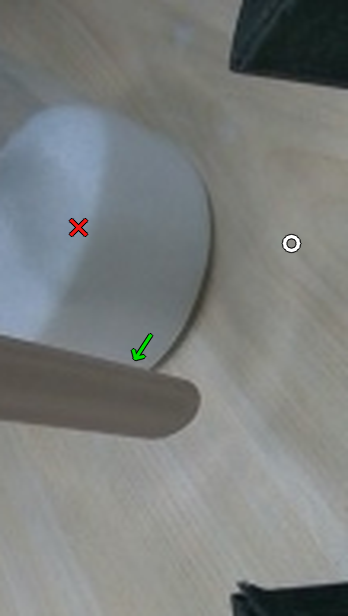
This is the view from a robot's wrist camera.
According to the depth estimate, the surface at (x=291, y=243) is 17.7 cm from the camera.
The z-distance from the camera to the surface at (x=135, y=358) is 19.2 cm.
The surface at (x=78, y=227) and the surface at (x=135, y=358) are 4.2 cm apart.
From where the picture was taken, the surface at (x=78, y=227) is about 16.7 cm away.
